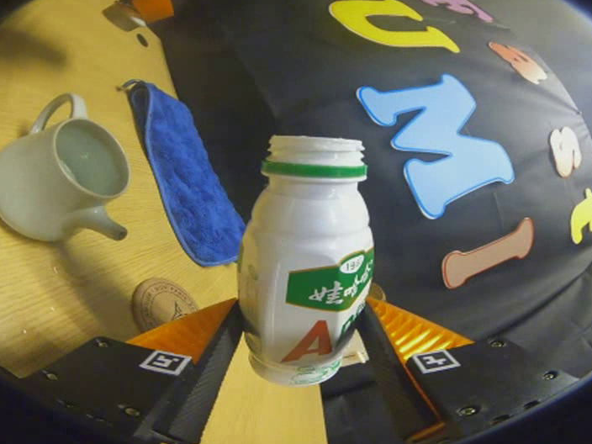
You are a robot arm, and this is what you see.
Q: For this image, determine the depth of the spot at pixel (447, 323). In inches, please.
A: about 22.8in
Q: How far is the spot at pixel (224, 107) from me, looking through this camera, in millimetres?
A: about 594mm
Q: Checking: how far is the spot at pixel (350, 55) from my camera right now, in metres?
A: about 0.555m
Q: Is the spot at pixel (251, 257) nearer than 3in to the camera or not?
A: no
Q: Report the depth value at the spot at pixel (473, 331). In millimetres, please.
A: about 576mm
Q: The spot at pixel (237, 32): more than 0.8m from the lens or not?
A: no
